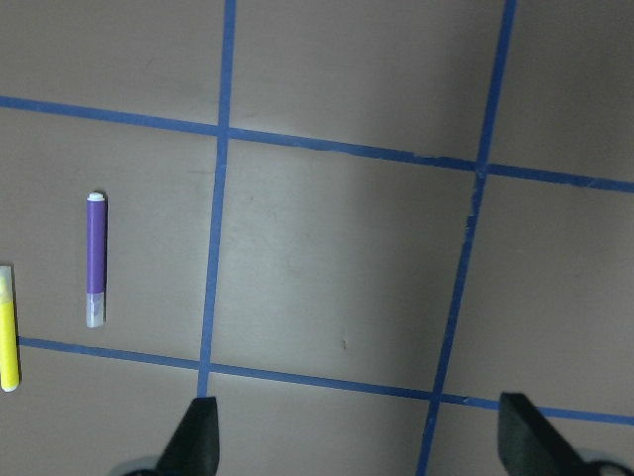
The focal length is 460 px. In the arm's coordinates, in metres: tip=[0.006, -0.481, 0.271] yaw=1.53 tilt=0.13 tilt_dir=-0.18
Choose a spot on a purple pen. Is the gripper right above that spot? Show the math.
Purple pen: pixel (95, 217)
Spot straight below the gripper: (338, 232)
Gap right in the image ≈ -0.223 m
Gap up in the image ≈ 0.017 m
Image right, in the arm's axes = (cos(yaw), sin(yaw)) = (cos(1.53), sin(1.53)) = (0.041, 0.999)
Image up, in the arm's axes = (-sin(yaw), cos(yaw)) = (-0.999, 0.041)
Move = gap right × image right + gap up × image up = -0.223 × (0.041, 0.999) + 0.017 × (-0.999, 0.041) = (-0.026, -0.222) m
Goal = tip + move = (0.006, -0.481) + (-0.026, -0.222) = (-0.020, -0.703) m
Length of the move = √((-0.026)² + (-0.222)²) = 0.224 m
Lined up (within 0.02 m)? 0.224 ≥ 0.02, so no
